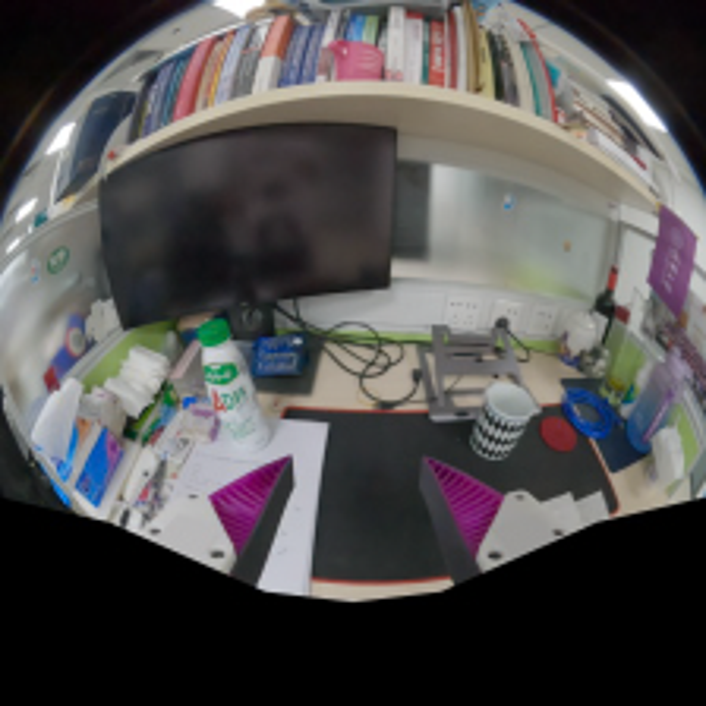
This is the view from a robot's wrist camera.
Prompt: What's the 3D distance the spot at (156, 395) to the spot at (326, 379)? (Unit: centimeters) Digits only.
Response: 36.3

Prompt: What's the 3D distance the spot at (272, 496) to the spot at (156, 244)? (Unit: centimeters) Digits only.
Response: 47.7

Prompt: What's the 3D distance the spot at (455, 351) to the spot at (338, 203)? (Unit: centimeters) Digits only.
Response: 39.0

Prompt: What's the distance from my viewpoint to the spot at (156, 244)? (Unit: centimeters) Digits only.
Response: 36.0

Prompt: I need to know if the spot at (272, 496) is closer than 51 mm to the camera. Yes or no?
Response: No

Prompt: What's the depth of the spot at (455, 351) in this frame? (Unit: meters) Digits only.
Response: 0.582

